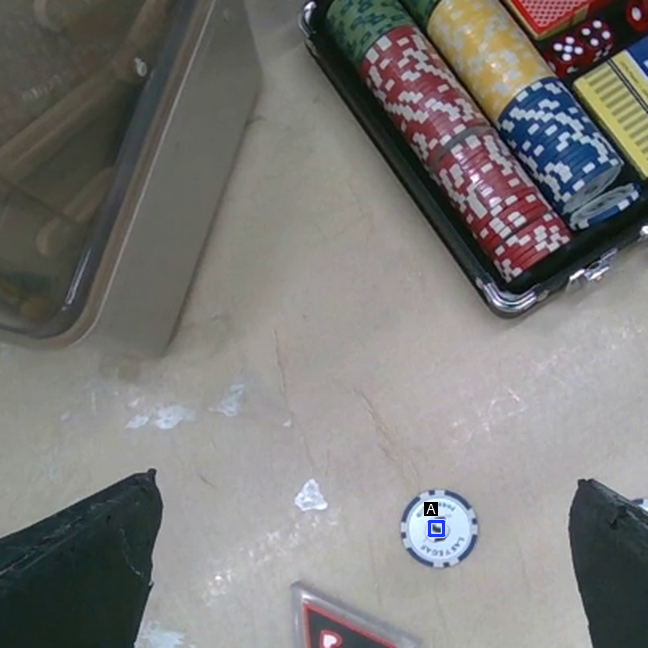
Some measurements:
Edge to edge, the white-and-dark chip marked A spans 41 millimetres.
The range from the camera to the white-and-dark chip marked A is 357 millimetres.
